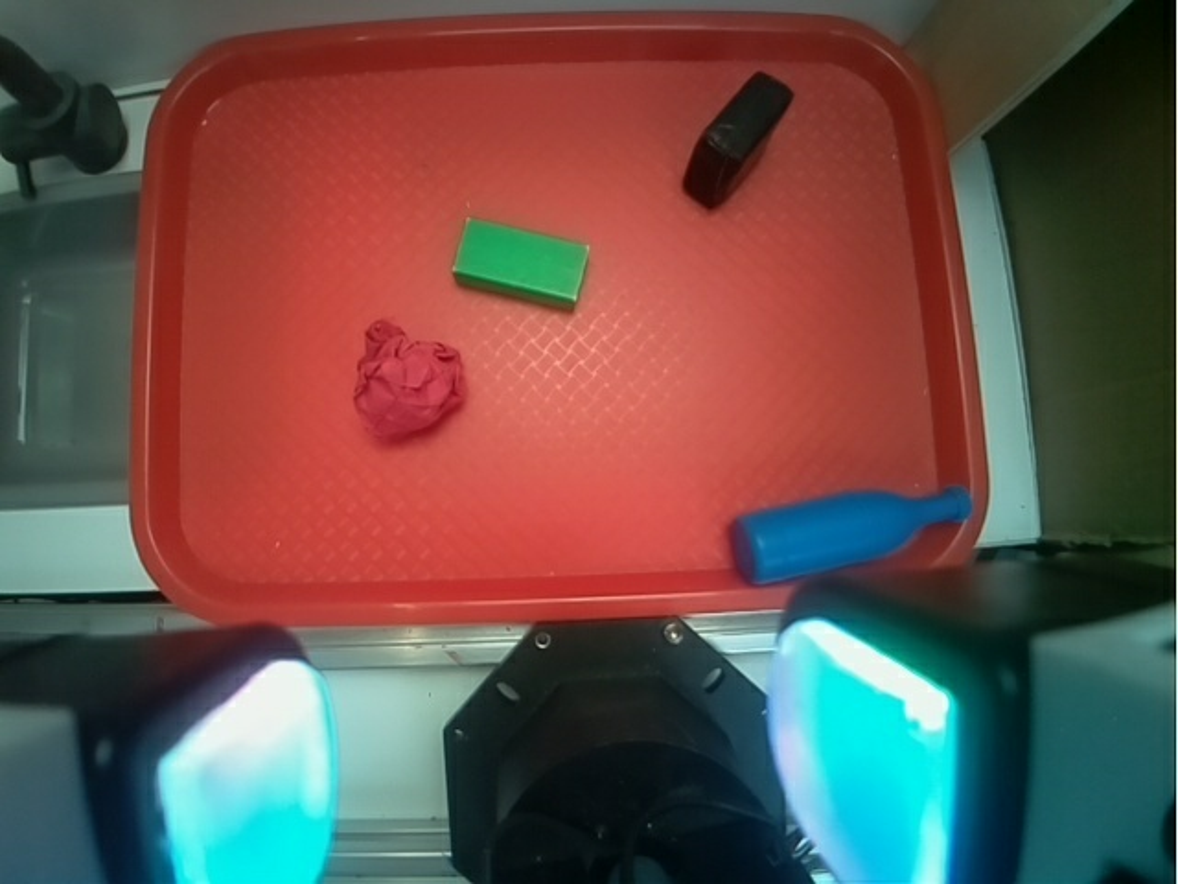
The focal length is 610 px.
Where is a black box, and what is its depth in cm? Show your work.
Pixel: (737, 139)
Edge pixels: (695, 199), (772, 78)
Apparent size = sqrt((772 - 695)**2 + (199 - 78)**2) = 143 px
True size ~ 6.3 cm
Depth = focal length * true size / apparent size = 610 * 6.3 / 143 = 26.9 cm
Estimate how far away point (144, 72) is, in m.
0.309
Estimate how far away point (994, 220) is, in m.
0.311
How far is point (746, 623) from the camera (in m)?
0.288
